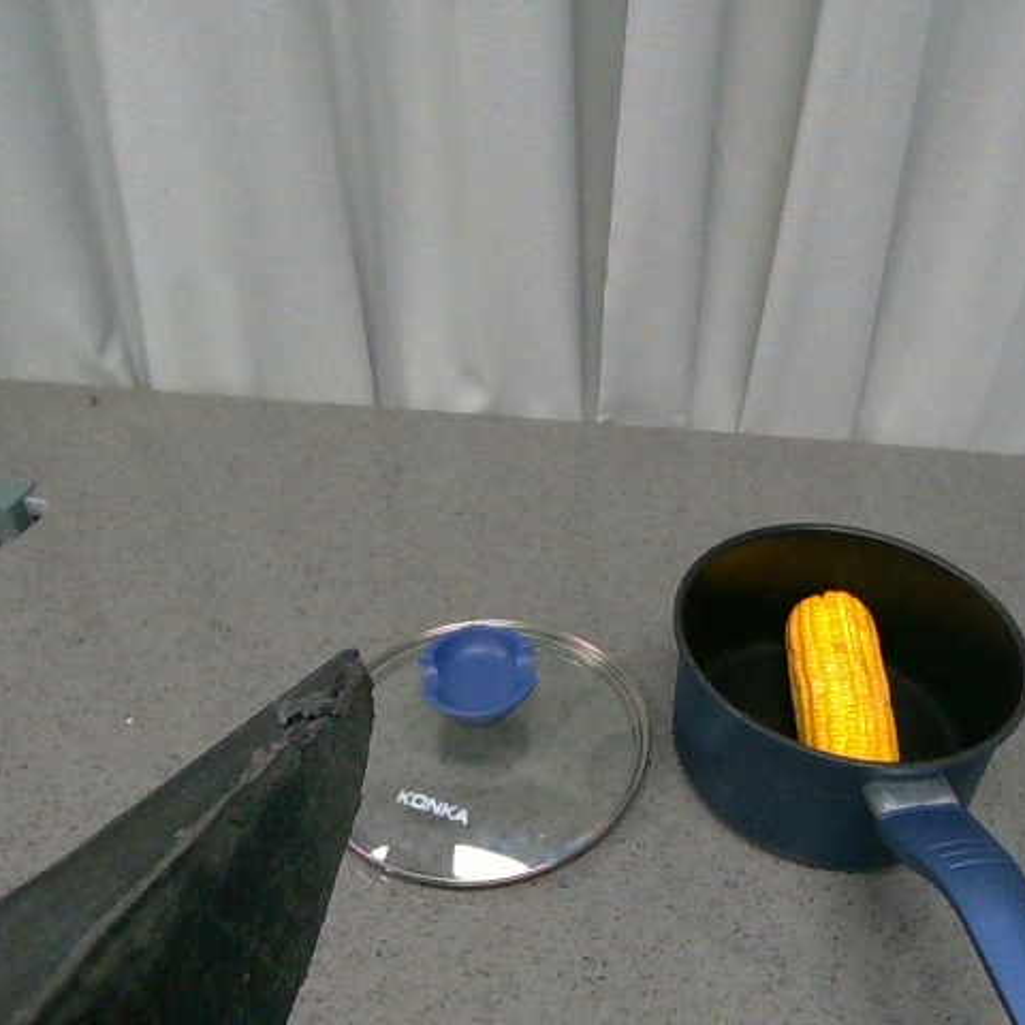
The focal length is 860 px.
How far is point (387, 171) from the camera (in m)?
0.65
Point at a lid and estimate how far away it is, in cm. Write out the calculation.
Location: (507, 757)
Edges: (489, 884), (518, 625)
Span in the image = √((518 − 489)² + (884 − 625)²) = 261 px
True span ≈ 12.2 cm
Distance from the camera = focal length × true span ÷ span in the image = 860 × 12.2 ÷ 261 = 40.2 cm
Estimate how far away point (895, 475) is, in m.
0.70
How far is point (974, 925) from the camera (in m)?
0.27
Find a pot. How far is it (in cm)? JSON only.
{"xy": [821, 810], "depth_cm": 36.0}
